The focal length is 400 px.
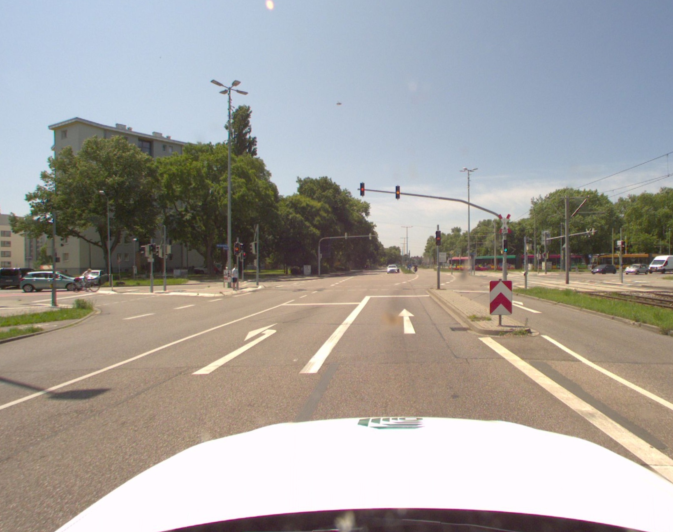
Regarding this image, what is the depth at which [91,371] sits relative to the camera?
6646mm

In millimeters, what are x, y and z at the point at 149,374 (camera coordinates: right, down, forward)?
(-2705, 1575, 6271)

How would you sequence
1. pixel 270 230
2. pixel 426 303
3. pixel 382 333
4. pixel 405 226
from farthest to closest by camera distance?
pixel 405 226 → pixel 270 230 → pixel 426 303 → pixel 382 333

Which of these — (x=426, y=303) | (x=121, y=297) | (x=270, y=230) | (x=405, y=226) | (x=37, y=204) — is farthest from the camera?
(x=405, y=226)

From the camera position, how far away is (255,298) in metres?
20.5

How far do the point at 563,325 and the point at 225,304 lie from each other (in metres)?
13.0

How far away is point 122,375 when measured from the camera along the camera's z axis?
20.5 ft

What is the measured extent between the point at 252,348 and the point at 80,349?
137 inches

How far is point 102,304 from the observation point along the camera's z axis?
68.3 feet

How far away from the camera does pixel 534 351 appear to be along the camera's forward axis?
21.5ft

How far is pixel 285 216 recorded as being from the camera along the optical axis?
185 ft

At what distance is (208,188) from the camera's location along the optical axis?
49.0 meters

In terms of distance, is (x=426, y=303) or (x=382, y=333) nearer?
(x=382, y=333)

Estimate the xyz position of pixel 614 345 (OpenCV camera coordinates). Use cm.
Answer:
(527, 148, 694)

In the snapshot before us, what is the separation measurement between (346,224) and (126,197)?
30564mm

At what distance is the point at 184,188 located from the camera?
4833 centimetres

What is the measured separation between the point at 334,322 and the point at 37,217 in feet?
175

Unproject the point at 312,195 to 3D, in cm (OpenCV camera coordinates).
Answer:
(-354, -1130, 6557)

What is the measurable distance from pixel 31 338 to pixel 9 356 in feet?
8.14

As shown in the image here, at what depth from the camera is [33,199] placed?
51.1 meters

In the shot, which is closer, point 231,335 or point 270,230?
point 231,335

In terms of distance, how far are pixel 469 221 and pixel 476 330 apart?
46.7m

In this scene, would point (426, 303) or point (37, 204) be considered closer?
point (426, 303)
